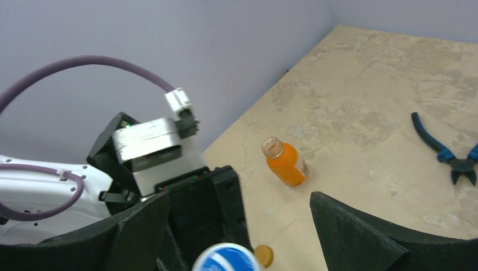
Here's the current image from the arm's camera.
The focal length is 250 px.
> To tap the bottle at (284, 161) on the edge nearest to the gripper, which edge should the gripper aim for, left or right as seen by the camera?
left
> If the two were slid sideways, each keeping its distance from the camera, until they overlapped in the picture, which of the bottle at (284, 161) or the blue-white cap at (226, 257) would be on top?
the blue-white cap
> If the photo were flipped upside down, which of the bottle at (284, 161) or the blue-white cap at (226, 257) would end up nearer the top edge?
the blue-white cap
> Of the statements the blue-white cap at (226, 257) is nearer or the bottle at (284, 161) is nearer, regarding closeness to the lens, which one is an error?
the bottle is nearer
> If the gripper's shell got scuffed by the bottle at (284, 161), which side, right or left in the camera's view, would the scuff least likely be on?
left
